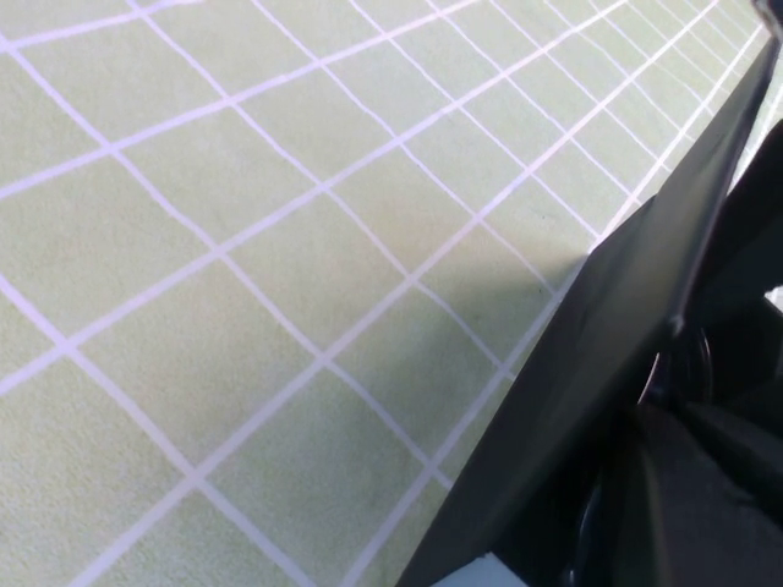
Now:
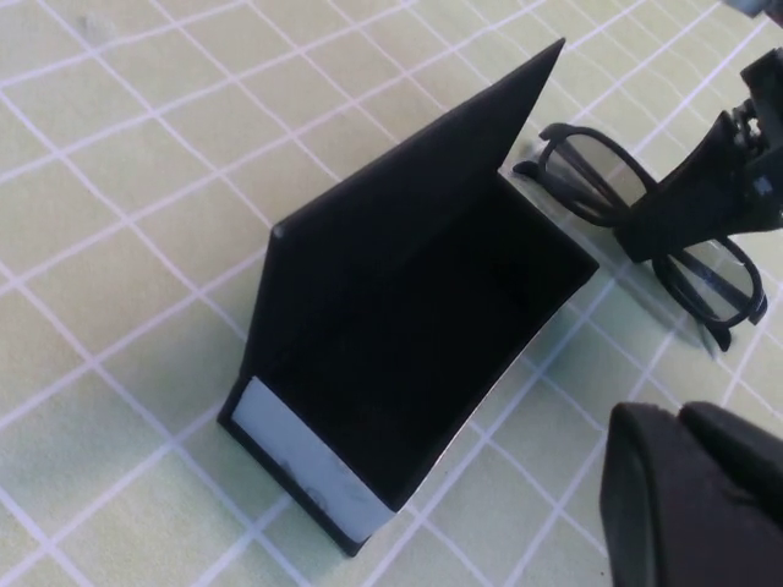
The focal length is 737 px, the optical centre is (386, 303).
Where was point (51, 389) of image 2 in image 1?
[142, 527]
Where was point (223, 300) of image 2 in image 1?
[356, 368]
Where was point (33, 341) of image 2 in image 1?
[105, 446]
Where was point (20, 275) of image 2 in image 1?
[74, 336]
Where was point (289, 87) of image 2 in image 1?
[384, 79]
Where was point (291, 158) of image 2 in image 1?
[403, 170]
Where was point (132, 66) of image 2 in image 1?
[195, 36]
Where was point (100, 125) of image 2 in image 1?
[164, 112]
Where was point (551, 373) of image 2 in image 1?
hidden
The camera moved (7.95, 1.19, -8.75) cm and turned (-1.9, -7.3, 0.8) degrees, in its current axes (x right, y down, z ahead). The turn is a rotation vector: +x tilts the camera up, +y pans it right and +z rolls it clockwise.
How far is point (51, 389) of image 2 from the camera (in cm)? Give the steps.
Same point in image 1: (142, 527)
Lens distortion: small
Without the rotation = (142, 527) rotated by (1.9, 7.3, -0.8) degrees = (247, 496)
Disparity in x = 247 − 51 = 196 px
Pixels from centre = 247 − 386 = -139 px
Depth = (focal length × move right − pixels from centre × move ahead) ÷ disparity = (737 × 7.95 − (-139) × (-8.75)) ÷ 196 = (5859.15 − 1216.25) ÷ 196 = 4642.9 ÷ 196 = 23.7 cm
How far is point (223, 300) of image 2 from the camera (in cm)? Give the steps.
Same point in image 1: (356, 368)
Lens distortion: small
Without the rotation = (356, 368) rotated by (1.9, 7.3, -0.8) degrees = (451, 343)
Disparity in x = 451 − 223 = 228 px
Pixels from centre = 451 − 386 = 65 px
Depth = (focal length × move right − pixels from centre × move ahead) ÷ disparity = (737 × 7.95 − 65 × (-8.75)) ÷ 228 = (5859.15 − (-568.75)) ÷ 228 = 6427.9 ÷ 228 = 28.2 cm
